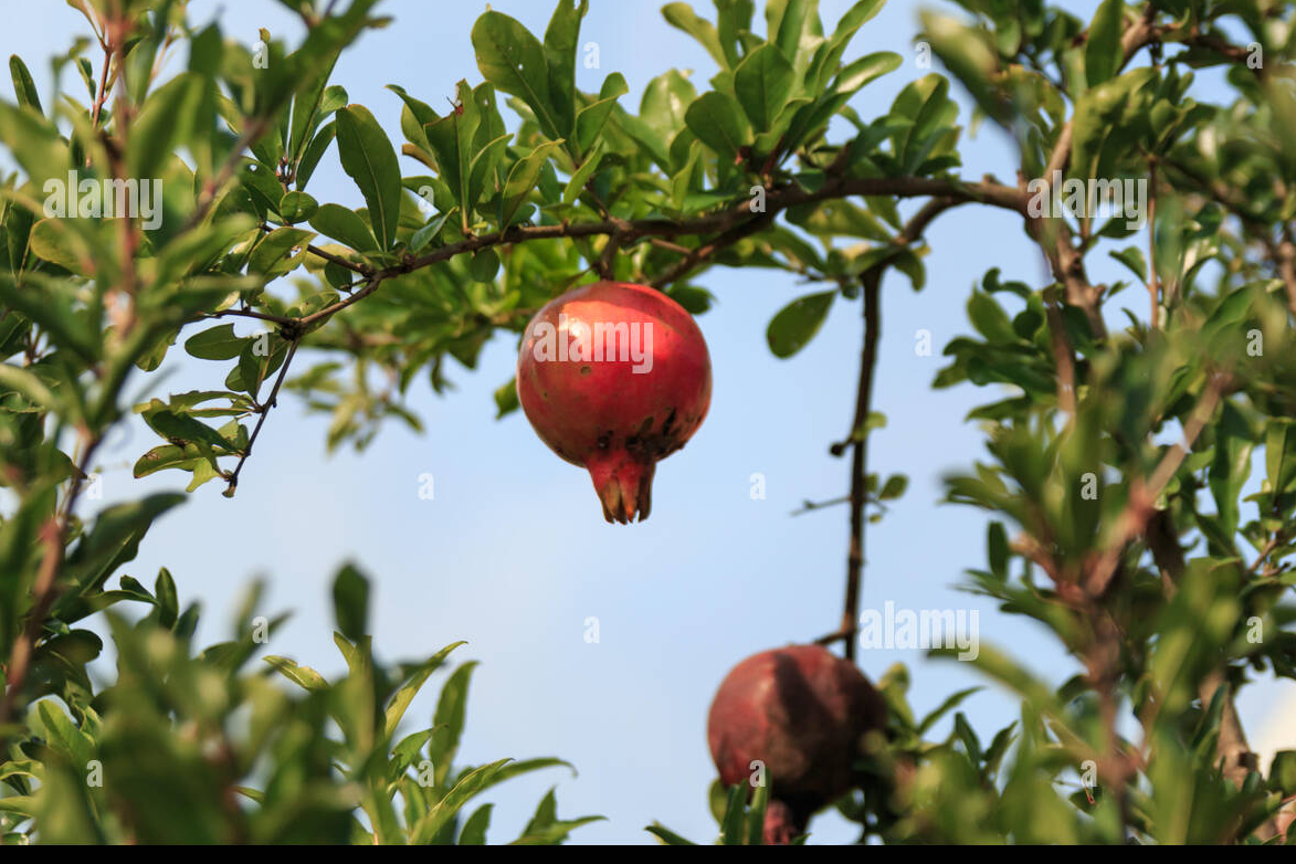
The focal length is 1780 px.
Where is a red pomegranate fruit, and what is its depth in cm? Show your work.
Location: (613, 385)
Edges: (599, 282), (634, 517)
Size in the image = √((634 - 599)² + (517 - 282)²) = 238 px
True size ≈ 10.2 cm
Distance = focal length × true size / size in the image = 1780 × 10.2 / 238 = 76.3 cm
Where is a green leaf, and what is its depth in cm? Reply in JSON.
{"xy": [566, 46], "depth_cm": 76.3}
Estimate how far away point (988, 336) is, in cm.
93.1
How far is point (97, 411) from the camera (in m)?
0.480
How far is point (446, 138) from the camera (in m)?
0.721
